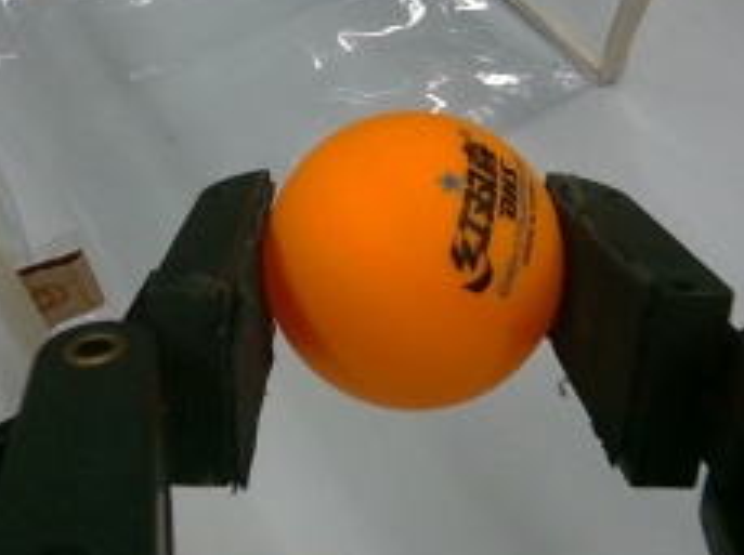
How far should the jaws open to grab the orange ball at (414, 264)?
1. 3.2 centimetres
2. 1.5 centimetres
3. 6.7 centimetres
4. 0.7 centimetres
1.

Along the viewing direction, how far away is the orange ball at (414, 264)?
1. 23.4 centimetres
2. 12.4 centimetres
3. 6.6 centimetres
3.

